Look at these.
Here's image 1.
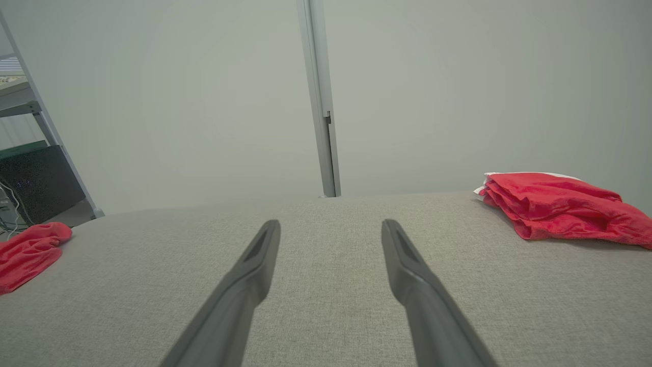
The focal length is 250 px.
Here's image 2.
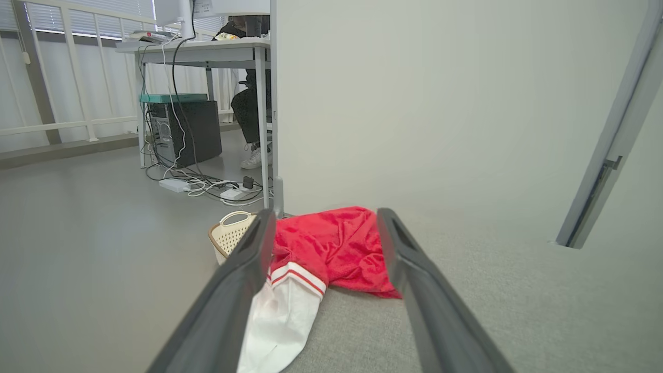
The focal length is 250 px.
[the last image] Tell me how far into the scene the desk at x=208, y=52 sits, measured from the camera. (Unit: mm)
Its depth is about 1074 mm.
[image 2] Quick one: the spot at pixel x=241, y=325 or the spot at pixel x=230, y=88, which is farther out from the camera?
The spot at pixel x=230, y=88 is further away.
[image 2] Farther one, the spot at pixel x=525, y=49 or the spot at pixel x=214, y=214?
The spot at pixel x=214, y=214 is deeper.
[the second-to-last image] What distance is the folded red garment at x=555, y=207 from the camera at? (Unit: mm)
291 mm.
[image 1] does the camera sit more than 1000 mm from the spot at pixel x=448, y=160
no
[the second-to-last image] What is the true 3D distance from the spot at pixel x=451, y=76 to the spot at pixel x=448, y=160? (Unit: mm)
Approximately 214 mm.
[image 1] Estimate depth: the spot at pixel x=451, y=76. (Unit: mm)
I'd estimate 619 mm.
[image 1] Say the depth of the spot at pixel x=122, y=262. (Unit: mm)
Maybe 355 mm.
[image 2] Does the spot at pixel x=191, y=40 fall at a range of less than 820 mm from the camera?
no
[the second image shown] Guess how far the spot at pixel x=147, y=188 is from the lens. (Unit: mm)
Somewhere near 1398 mm.
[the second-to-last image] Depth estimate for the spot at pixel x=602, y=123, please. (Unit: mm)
I'd say 590 mm.
